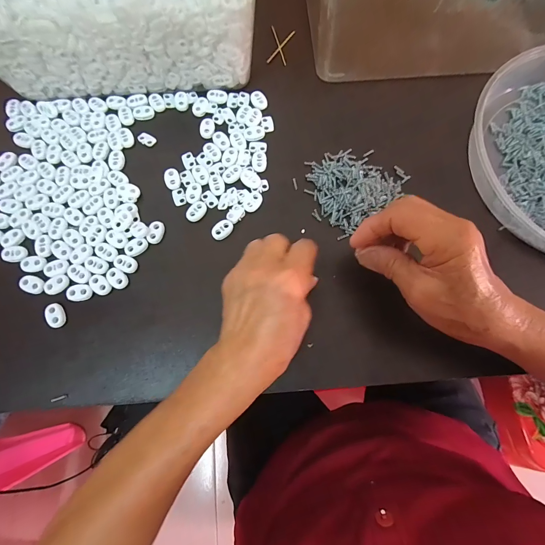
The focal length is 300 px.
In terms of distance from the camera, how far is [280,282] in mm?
205

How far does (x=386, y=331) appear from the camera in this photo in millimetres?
283

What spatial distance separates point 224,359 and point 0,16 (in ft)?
1.116

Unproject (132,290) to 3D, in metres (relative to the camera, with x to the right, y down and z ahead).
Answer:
(-0.134, 0.017, 0.286)

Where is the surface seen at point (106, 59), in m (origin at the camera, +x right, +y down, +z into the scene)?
(-0.160, -0.205, 0.294)

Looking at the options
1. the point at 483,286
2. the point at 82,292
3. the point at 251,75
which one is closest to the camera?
the point at 483,286

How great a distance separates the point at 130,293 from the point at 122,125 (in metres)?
0.186

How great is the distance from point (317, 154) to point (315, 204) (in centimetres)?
5.8

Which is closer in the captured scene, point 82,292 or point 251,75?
point 82,292

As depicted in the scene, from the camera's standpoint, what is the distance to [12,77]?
0.305 meters

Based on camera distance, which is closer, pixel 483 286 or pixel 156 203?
pixel 483 286

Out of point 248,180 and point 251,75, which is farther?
point 251,75

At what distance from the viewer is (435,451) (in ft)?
0.923

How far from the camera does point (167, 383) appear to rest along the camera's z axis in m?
0.266

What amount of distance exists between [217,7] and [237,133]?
0.100 meters

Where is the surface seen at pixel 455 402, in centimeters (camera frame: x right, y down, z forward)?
(26.5, 18.8, 43.7)

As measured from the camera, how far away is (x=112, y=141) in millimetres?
321

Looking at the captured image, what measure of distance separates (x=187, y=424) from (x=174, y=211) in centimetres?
19.8

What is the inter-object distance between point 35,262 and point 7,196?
0.082 m

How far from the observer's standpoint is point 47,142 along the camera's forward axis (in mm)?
320

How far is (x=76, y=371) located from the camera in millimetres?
271

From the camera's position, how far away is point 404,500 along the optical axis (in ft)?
0.736

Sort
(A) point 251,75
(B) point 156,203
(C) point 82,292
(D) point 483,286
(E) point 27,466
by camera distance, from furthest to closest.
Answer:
(E) point 27,466 → (A) point 251,75 → (B) point 156,203 → (C) point 82,292 → (D) point 483,286
